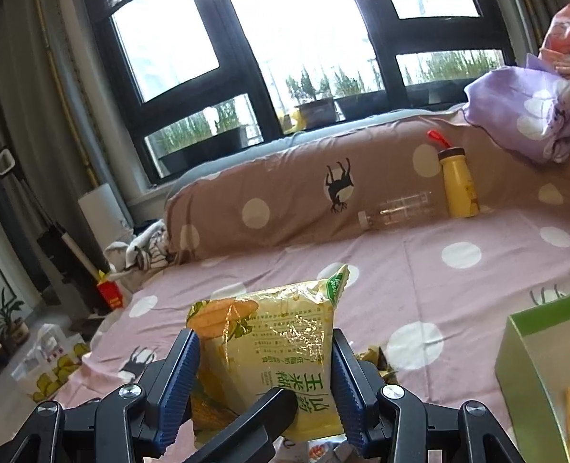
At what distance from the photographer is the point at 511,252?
34.8 centimetres

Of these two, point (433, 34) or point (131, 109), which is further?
point (131, 109)

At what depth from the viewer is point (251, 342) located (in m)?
0.109

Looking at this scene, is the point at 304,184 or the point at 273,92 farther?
the point at 273,92

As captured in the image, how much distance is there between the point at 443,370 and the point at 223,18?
4.440 feet

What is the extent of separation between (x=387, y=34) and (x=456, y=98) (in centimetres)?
41.9

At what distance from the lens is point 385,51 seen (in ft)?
3.262

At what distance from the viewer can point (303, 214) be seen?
2.096 ft

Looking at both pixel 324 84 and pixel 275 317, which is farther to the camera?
pixel 324 84

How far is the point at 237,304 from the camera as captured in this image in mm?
119

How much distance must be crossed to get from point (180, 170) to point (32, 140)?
0.835 m

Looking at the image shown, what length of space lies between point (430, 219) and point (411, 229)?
0.051m

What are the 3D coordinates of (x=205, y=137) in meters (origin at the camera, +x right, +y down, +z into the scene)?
(-0.366, -0.455, 1.322)

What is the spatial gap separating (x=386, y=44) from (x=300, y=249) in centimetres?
98.0

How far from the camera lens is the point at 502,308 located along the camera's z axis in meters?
0.274

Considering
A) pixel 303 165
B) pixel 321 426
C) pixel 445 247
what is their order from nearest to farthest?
pixel 321 426 < pixel 445 247 < pixel 303 165

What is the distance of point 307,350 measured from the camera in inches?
3.96

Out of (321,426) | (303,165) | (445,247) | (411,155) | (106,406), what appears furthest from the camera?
(303,165)

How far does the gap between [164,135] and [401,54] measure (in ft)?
3.768

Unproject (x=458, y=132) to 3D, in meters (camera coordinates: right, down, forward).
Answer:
(0.367, -0.214, 0.522)

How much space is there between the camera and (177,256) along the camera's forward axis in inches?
28.28

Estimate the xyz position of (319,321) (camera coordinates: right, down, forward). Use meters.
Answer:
(0.013, 0.033, 0.104)

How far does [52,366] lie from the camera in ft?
2.000
